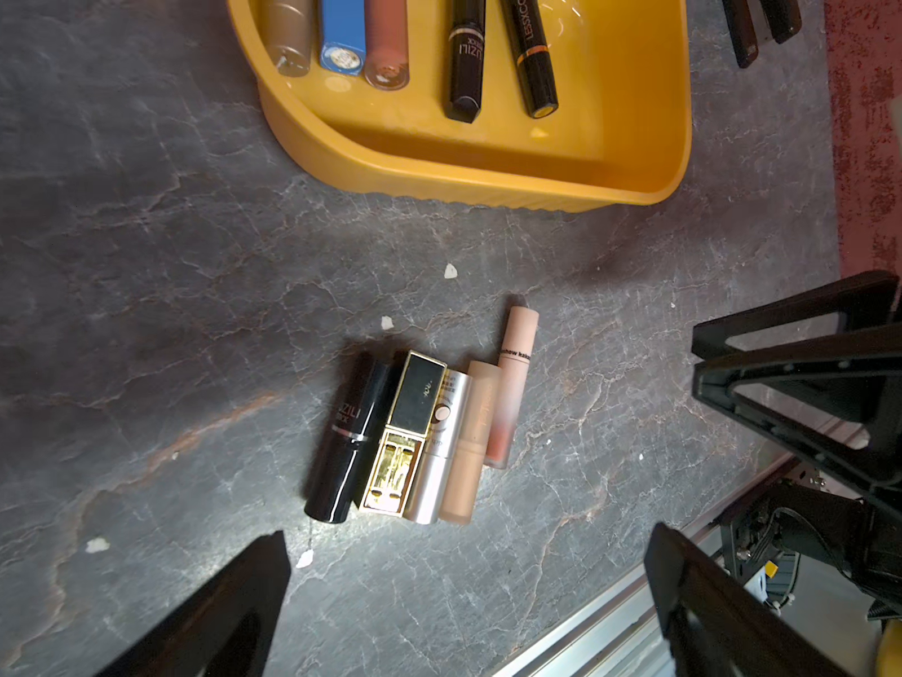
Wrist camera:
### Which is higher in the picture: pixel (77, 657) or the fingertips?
The fingertips.

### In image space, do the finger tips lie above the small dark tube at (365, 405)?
No.

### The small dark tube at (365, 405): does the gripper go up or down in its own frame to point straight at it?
Down.

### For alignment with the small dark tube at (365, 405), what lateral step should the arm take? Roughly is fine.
Left 2 in.

